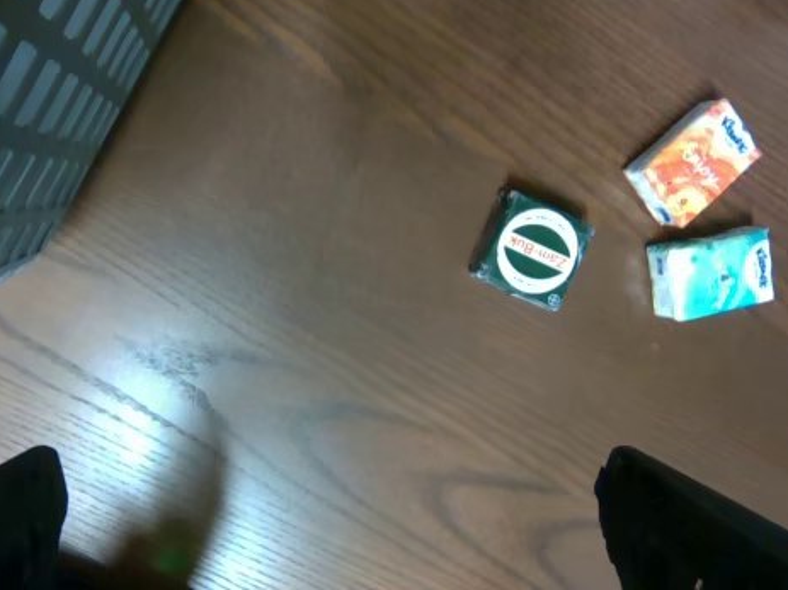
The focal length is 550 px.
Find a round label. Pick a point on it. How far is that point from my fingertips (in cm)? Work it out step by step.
Where the fingertips would meet: at (322, 481), depth: about 9.5 cm
Round label: at (536, 242), depth: about 36.2 cm
Ahead = object depth - fingertip depth = 36.2 - 9.5 = 26.7 cm
Right of the fingertips: about 13.8 cm
Down from the fingertips: about -6.2 cm
Distance = sqrt(ahead^2 + right^2 + down^2) = sqrt(26.7^2 + 13.8^2 + (-6.2)^2) = 30.7 cm
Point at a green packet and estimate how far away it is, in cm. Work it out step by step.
Position in the image: (710, 272)
Edge pixels: (705, 238), (719, 312)
Size in pixels = sqrt((719 - 705)^2 + (312 - 238)^2) = 75 px
Physical size: about 5.2 cm
Distance = focal length * physical size / size in pixels = 550 * 5.2 / 75 = 38.1 cm
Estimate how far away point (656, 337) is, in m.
0.406
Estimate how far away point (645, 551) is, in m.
0.083
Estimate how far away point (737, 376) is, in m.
0.416
